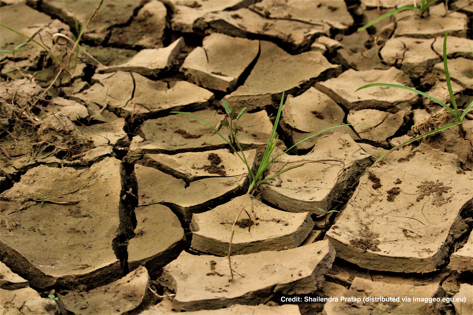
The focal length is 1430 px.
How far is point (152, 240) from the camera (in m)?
1.324
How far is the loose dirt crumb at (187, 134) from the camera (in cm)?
144.9
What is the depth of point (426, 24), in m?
1.611
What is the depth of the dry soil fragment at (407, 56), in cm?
155.5
